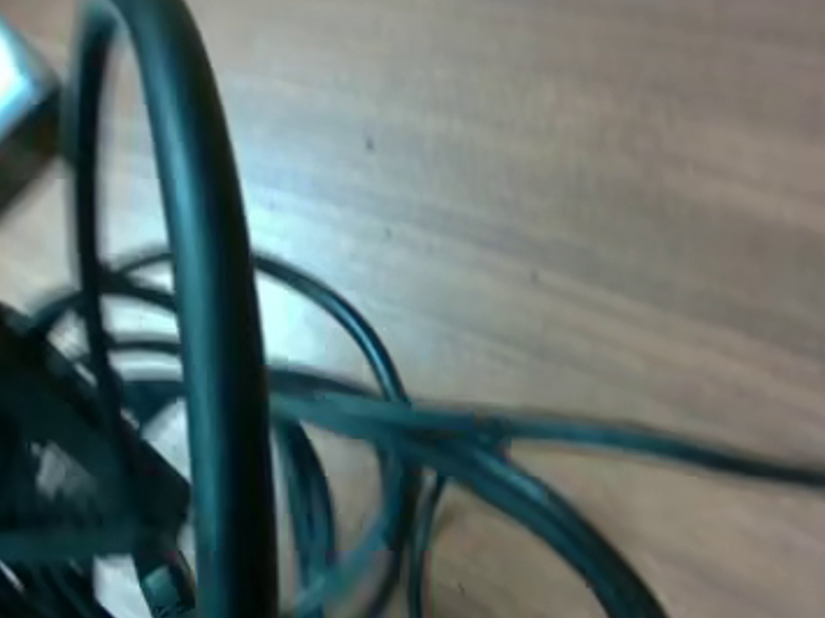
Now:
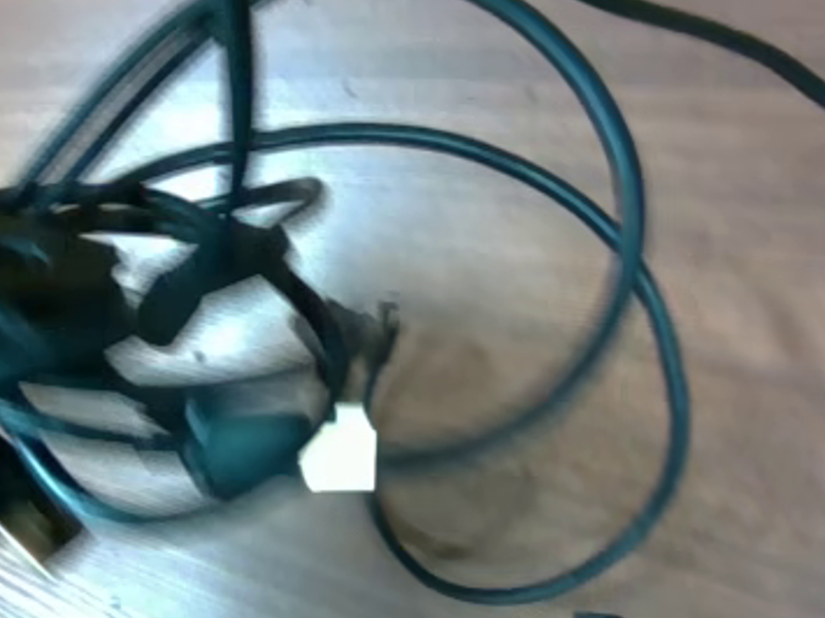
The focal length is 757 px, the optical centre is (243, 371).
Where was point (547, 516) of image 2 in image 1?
out of view
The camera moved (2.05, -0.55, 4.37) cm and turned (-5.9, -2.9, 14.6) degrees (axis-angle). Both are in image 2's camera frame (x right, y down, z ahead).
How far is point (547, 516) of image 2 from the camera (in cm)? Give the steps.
Same point in image 1: out of view, so can't triangulate
Depth ≈ 28.1 cm
